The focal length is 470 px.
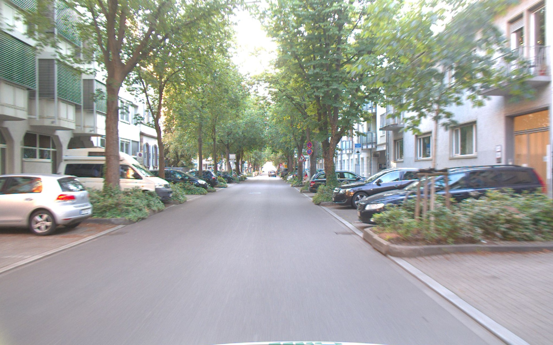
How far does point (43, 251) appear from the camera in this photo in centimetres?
945

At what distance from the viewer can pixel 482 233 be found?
8.55 meters

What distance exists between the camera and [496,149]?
1840 centimetres

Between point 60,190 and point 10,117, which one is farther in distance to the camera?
point 10,117

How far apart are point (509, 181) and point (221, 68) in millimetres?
16407

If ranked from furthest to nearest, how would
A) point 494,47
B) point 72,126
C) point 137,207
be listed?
1. point 72,126
2. point 137,207
3. point 494,47

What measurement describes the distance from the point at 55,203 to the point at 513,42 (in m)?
10.9

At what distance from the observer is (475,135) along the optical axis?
20661 mm

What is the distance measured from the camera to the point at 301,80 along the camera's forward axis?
23.9 metres

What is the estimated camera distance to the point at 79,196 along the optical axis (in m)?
12.1

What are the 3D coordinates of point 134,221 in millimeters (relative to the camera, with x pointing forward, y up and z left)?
(14589, -1539, 4613)

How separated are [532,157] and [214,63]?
42.4 ft

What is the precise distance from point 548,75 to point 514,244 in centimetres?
897

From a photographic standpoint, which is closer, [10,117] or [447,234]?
[447,234]

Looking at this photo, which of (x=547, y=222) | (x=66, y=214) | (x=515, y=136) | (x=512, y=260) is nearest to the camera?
(x=512, y=260)

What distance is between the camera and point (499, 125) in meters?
18.1

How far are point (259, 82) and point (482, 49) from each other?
22.6 meters

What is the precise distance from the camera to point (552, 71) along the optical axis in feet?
48.1

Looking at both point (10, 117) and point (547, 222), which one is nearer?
point (547, 222)

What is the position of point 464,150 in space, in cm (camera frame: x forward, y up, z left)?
(2182, 86, -861)

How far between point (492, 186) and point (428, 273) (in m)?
5.68

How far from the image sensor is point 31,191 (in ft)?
38.0

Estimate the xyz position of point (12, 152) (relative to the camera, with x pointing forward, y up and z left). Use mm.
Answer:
(20109, 704, 11608)
